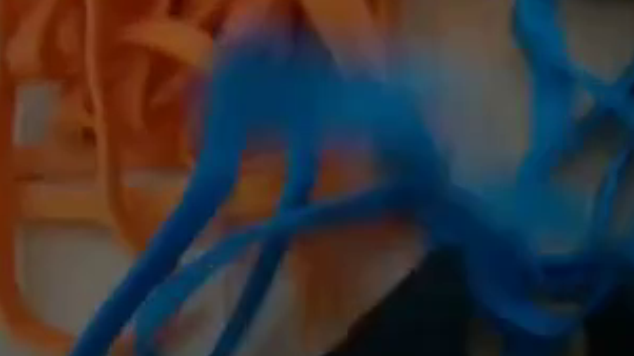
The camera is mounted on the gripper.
> Compute the depth of the spot at pixel (348,104) in camera coordinates. (in millimeters)
113 millimeters
> In this photo, does the spot at pixel (569,93) lie less than 200 millimeters from the point the shot was taken from? (yes/no)
Yes
> Looking at this photo, what's the depth of the spot at pixel (28,146) (millimeters)?
139 millimeters
> Is it the case that the spot at pixel (34,188) is closer to the camera than the spot at pixel (260,89)? (yes/no)
No
> Tell me if the spot at pixel (114,173) is beyond 80 millimeters from the camera. (yes/no)
Yes
> i need the depth for the spot at pixel (302,110)
(in millimeters)
115 millimeters
> How far are the spot at pixel (260,89) and the spot at pixel (302,110) from each other (millimeters)?
8 millimeters
> Not the pixel distance, the real one: how far is the spot at pixel (114,173) from the spot at pixel (28,146) (millimeters)?
24 millimeters
